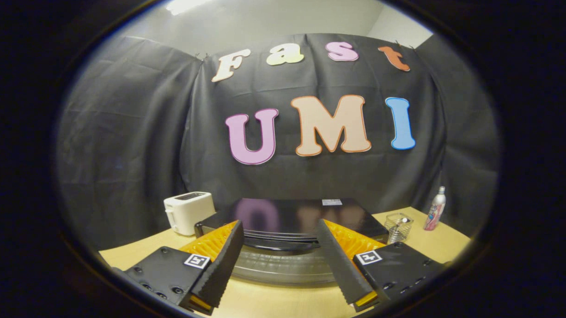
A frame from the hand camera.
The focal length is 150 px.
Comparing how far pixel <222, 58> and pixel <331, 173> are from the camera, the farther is pixel <222, 58>.
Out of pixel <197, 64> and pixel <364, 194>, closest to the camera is pixel <364, 194>.
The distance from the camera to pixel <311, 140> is 65.2 cm.
